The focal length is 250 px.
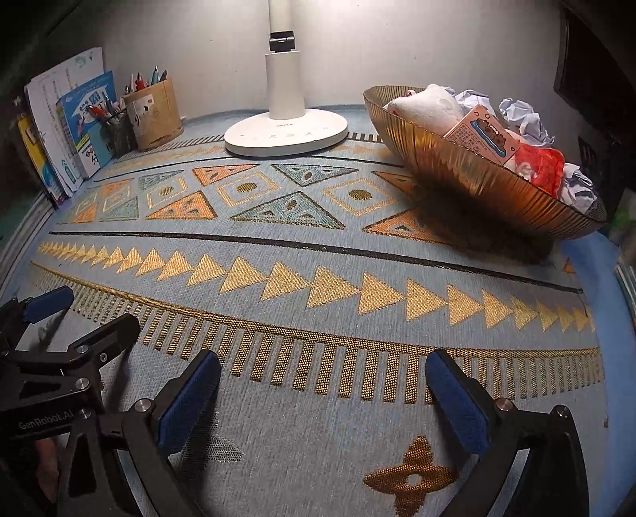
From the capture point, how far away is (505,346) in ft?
0.36

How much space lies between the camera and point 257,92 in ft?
1.00

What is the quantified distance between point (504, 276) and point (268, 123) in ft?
1.03

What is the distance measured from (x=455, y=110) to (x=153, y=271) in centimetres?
24.8

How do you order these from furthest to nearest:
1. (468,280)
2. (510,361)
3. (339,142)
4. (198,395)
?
(339,142)
(468,280)
(510,361)
(198,395)

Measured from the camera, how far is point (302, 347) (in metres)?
0.12

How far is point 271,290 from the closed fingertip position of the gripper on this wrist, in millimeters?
43

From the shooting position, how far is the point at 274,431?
9.3cm

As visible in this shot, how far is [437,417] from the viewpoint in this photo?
0.09 meters

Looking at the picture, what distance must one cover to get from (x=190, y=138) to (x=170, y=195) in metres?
0.19

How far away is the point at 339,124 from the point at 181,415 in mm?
313

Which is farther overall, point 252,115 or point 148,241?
point 252,115

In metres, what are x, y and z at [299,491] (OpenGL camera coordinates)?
(-0.009, -0.090, -0.076)

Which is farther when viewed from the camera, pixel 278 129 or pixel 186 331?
pixel 278 129

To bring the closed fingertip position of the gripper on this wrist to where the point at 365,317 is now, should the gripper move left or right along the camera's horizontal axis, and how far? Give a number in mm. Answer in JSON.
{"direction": "right", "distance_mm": 22}

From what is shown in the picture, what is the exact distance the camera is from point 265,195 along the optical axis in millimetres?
191

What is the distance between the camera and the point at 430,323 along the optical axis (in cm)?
12.3

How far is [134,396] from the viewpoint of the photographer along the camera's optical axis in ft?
0.31

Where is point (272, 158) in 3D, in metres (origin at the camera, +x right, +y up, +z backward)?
(-0.052, 0.131, -0.233)

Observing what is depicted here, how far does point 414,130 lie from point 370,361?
13.3 cm

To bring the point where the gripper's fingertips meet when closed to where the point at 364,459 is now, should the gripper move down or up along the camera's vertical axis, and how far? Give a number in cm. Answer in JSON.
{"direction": "down", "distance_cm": 4.0}

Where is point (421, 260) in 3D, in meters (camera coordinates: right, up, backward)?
(0.065, 0.014, -0.148)

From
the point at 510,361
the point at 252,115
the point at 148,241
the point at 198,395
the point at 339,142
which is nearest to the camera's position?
the point at 198,395

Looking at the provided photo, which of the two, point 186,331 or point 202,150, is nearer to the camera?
point 186,331

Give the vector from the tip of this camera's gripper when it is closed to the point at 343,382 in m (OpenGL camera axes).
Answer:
(0.009, -0.010, 0.023)

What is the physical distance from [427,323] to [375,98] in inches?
8.80

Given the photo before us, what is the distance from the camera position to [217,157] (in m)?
0.25
